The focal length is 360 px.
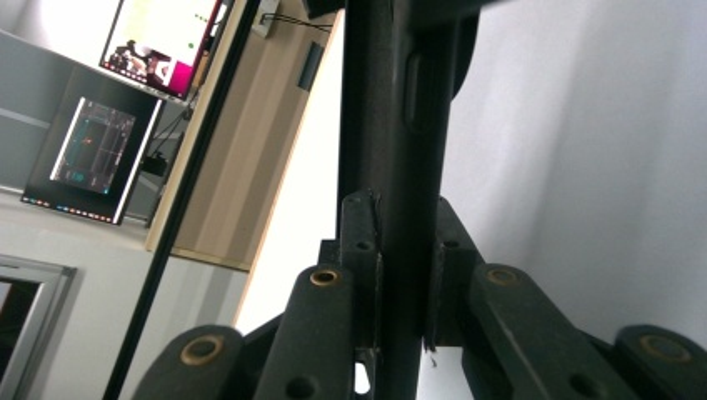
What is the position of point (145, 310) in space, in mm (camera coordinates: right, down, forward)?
(-605, 326, 1047)

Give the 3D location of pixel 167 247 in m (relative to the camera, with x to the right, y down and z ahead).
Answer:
(-0.547, 0.142, 1.060)

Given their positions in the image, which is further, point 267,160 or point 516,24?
point 267,160

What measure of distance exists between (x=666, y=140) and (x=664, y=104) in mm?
14

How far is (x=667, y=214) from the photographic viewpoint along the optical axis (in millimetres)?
110

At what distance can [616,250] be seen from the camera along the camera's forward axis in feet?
0.390

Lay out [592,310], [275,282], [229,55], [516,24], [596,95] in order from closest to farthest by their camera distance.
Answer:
[592,310]
[596,95]
[516,24]
[275,282]
[229,55]

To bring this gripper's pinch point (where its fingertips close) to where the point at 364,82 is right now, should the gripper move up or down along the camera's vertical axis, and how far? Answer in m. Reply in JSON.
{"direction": "up", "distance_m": 0.039}

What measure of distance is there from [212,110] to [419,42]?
114.4 centimetres

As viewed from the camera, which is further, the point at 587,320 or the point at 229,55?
the point at 229,55

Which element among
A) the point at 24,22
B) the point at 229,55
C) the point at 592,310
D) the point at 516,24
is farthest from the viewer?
the point at 24,22

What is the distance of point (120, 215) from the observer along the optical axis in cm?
162.3

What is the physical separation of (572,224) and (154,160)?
194.6 centimetres

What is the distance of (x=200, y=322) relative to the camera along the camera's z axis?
1.404 m

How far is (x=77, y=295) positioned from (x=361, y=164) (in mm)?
1477

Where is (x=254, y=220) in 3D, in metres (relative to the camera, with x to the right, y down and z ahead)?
(-0.414, 0.090, 1.513)

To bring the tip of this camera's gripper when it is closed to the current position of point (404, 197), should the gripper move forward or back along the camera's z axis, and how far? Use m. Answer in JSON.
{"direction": "back", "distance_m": 0.040}

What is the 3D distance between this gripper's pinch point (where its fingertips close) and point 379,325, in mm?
38

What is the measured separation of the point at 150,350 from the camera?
1.327 meters

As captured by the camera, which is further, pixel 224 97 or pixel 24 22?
pixel 24 22

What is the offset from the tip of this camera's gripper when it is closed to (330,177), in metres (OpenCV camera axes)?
(-0.032, -0.028, 0.238)

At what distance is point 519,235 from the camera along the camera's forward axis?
152 mm

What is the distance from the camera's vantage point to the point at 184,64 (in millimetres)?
1664

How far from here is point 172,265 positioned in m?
1.353

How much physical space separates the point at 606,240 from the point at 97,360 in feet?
5.186

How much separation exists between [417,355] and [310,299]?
0.035 m

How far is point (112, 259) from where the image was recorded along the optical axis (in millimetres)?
1247
